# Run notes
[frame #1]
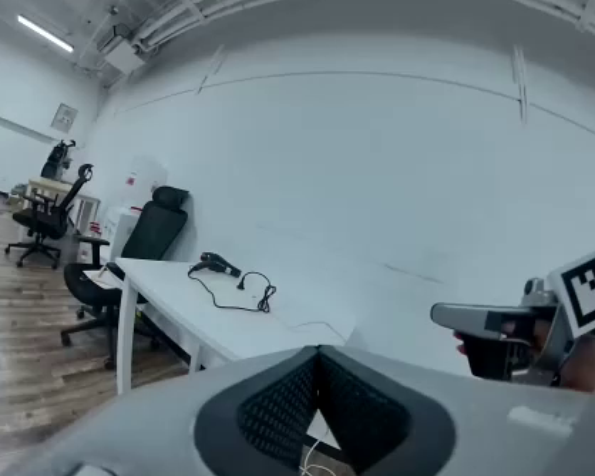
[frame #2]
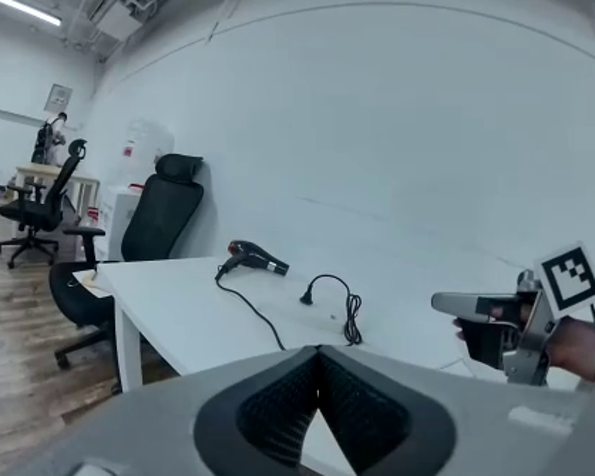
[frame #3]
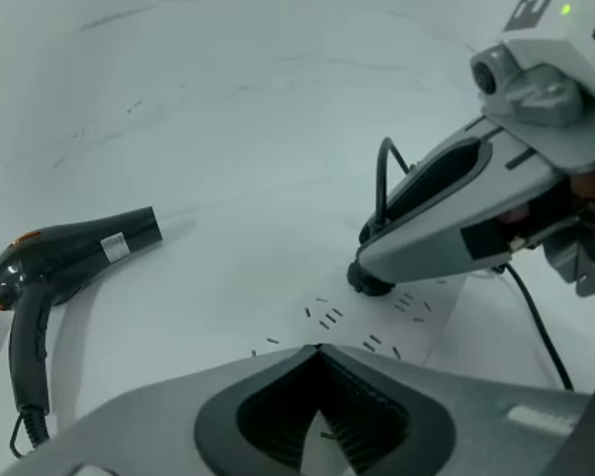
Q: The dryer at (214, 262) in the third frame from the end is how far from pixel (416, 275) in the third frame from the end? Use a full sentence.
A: As the crow flies, pixel (416, 275) in the third frame from the end to the dryer at (214, 262) in the third frame from the end is 101 cm.
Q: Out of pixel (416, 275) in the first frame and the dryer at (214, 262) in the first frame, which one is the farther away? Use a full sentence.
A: Depth comparison of pixel (416, 275) in the first frame and the dryer at (214, 262) in the first frame: the farther is the dryer at (214, 262) in the first frame.
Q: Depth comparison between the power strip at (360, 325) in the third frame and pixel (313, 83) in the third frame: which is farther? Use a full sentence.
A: Comparing how far the power strip at (360, 325) in the third frame and pixel (313, 83) in the third frame are from the camera, the farther is pixel (313, 83) in the third frame.
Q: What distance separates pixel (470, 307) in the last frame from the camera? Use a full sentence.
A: In camera coordinates, pixel (470, 307) in the last frame has a depth of 14 cm.
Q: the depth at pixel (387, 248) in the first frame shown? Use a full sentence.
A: From where the picture was taken, pixel (387, 248) in the first frame shown is about 92 cm away.
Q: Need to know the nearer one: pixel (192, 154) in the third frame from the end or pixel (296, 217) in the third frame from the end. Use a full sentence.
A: Between pixel (192, 154) in the third frame from the end and pixel (296, 217) in the third frame from the end, the one that comes first in depth is pixel (296, 217) in the third frame from the end.
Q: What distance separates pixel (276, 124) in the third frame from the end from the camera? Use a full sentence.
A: The distance between the lens and pixel (276, 124) in the third frame from the end is 131 cm.
